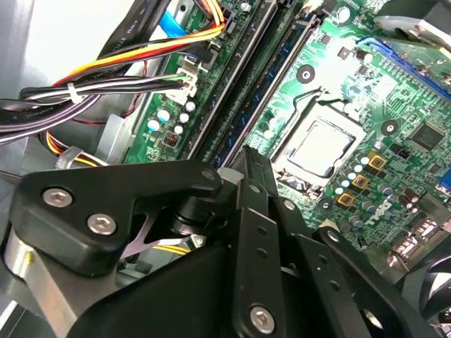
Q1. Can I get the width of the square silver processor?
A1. A grasp on the square silver processor requires a jaw opening of about 5.5 cm.

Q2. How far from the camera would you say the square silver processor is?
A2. In this image, the depth of the square silver processor is roughly 22.0 cm.

